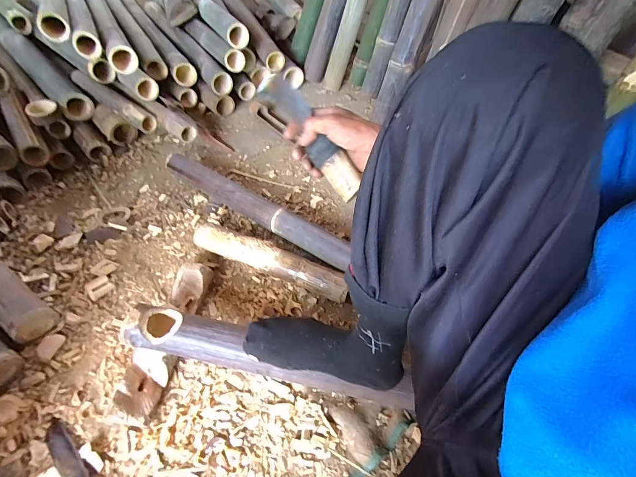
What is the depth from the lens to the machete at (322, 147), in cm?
49.9
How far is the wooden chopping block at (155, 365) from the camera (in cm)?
63.0
